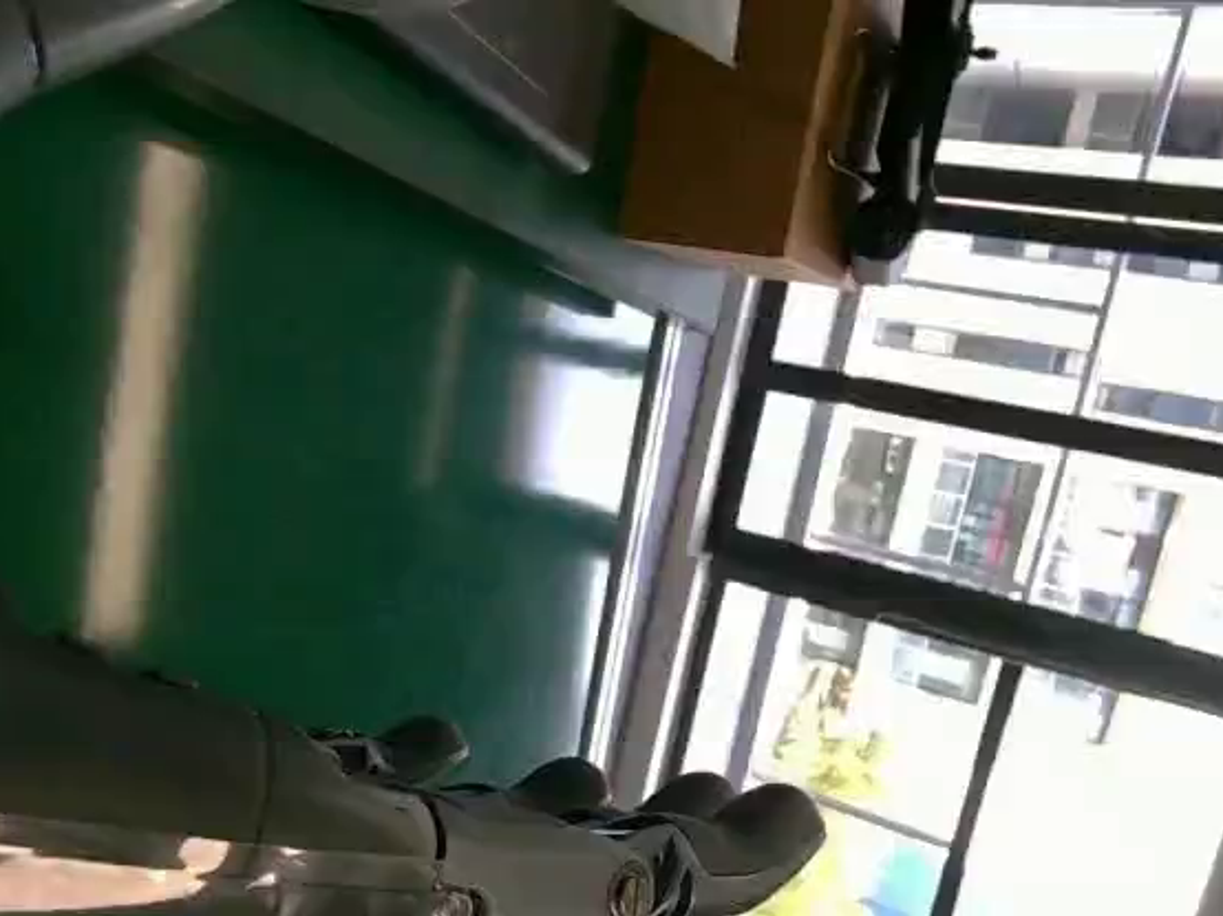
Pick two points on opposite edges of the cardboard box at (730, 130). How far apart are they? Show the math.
Real size ≈ 13.2 cm
Endpoints: (640, 122), (842, 141)
Apparent size = √((842 - 640)² + (141 - 122)²) = 203 px
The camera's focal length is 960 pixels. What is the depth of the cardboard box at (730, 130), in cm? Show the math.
Distance = focal length × real size / apparent size = 960 × 13.2 / 203 = 62.4 cm
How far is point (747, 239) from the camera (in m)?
0.613
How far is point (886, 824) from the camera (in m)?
2.910
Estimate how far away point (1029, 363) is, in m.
2.817
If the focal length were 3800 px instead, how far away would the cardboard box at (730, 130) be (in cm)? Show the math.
Distance = focal length × real size / apparent size = 3800 × 13.2 / 203 = 247.1 cm
